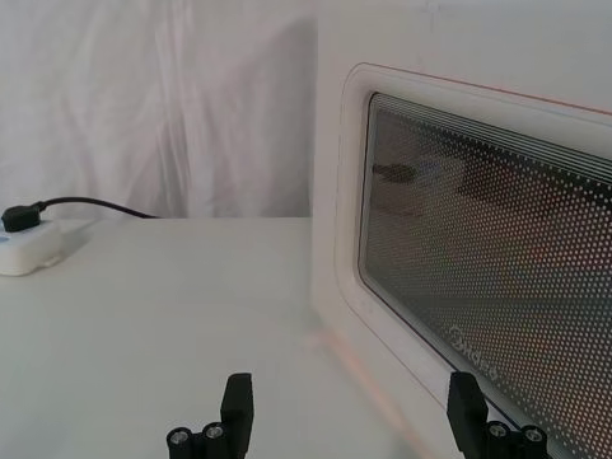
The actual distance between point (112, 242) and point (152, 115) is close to 18 centimeters.
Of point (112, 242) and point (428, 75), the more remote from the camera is point (112, 242).
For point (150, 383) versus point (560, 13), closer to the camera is point (560, 13).
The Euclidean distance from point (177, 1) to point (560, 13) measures 52 centimeters.
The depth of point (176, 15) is 59 centimeters.
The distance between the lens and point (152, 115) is 64 centimeters.
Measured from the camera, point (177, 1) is 59 centimeters away.
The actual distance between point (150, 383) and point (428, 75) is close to 26 centimeters.
